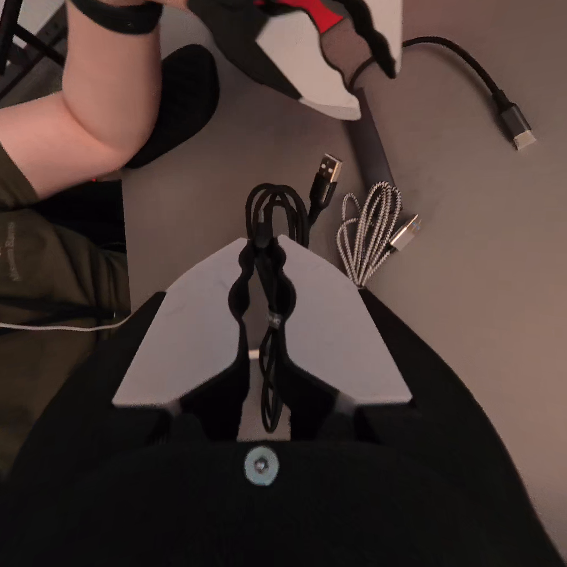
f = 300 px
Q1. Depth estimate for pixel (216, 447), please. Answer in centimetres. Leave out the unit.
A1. 5.5

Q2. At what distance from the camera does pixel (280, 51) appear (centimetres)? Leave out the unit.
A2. 14.3

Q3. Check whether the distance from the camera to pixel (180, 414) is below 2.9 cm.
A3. No.

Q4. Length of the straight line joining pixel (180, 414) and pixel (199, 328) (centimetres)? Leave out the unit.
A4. 2.5

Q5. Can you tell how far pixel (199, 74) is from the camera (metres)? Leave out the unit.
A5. 0.334

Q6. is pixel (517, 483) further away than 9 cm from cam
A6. No.

